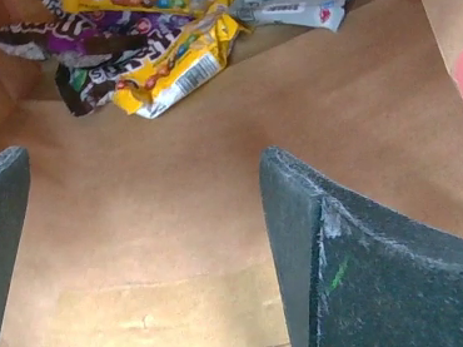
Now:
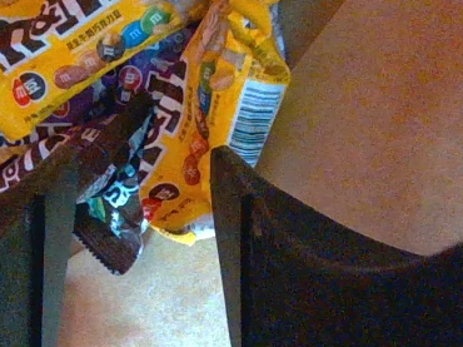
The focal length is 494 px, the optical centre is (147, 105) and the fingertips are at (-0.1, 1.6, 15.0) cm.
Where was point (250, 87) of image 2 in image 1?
[207, 56]
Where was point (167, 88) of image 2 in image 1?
[161, 39]
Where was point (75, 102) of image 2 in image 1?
[108, 15]
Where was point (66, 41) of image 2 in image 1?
out of view
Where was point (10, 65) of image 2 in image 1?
out of view
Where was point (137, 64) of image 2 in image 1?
[151, 20]
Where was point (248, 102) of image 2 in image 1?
[202, 62]
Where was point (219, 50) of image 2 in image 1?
[204, 32]
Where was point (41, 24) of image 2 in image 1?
out of view
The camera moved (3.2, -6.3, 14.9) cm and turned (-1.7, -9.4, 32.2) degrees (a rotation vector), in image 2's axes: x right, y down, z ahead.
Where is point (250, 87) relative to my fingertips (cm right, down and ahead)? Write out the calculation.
Same point in image 1: (207, 56)
Lens distortion: small
Without the rotation = (207, 56) rotated by (1.7, 9.4, -32.2) degrees = (247, -8)
Parallax in y = -8 − 87 = -95 px
Pixels from centre = -8 − 105 = -113 px
Depth = (focal length × move down − pixels from centre × move ahead) ÷ parallax = (494 × (-6.3) − (-113) × 14.9) ÷ (-95) = (-3112.2 − (-1683.7)) ÷ (-95) = -1428.5 ÷ (-95) = 15.0 cm
Right of the camera = (x − centre x) × depth ÷ focal length = (250 − 147) × 15.0 ÷ 494 = 3.1 cm
Down from the camera = (y − centre y) × depth ÷ focal length = (87 − 105) × 15.0 ÷ 494 = -0.5 cm
From the fingertips = (right, down, depth) − fingertips = (3.1, -0.5, 15.0) − (-0.1, 1.6, 15.0) = (3.2, -2.1, 0.0) cm
Is that point where the fingertips would close? no
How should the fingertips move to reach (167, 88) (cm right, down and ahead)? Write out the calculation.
Same point in image 1: (161, 39)
Lens distortion: small
Without the rotation = (161, 39) rotated by (1.7, 9.4, -32.2) degrees = (197, 4)
Parallax in y = 4 − 88 = -84 px
Pixels from centre = 4 − 105 = -101 px
Depth = (focal length × move down − pixels from centre × move ahead) ÷ parallax = (494 × (-6.3) − (-101) × 14.9) ÷ (-84) = (-3112.2 − (-1504.9)) ÷ (-84) = -1607.3 ÷ (-84) = 19.1 cm
Right of the camera = (x − centre x) × depth ÷ focal length = (167 − 147) × 19.1 ÷ 494 = 0.8 cm
Down from the camera = (y − centre y) × depth ÷ focal length = (88 − 105) × 19.1 ÷ 494 = -0.7 cm
From the fingertips = (right, down, depth) − fingertips = (0.8, -0.7, 19.1) − (-0.1, 1.6, 15.0) = (0.9, -2.3, 4.1) cm
Is that point where the fingertips would close? no
